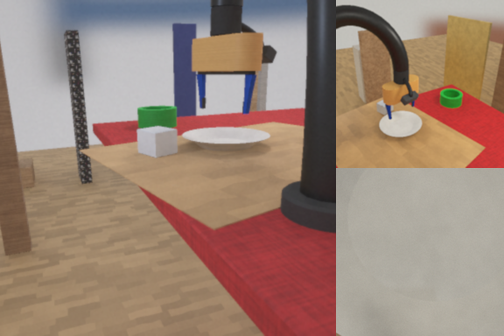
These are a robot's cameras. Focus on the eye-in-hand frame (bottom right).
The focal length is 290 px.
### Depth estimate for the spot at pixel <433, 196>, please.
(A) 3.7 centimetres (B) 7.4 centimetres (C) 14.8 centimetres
(C)

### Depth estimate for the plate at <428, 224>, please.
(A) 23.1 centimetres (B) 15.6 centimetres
(B)

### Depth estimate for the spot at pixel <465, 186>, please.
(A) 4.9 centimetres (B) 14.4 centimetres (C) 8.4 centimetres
(B)

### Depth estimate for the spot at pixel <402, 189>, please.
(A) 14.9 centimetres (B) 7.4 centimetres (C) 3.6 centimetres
(A)

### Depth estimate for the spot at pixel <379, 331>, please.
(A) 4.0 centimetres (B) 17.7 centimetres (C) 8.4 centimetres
(B)

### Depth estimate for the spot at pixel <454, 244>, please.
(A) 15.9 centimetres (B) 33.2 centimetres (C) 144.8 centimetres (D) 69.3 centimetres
(A)

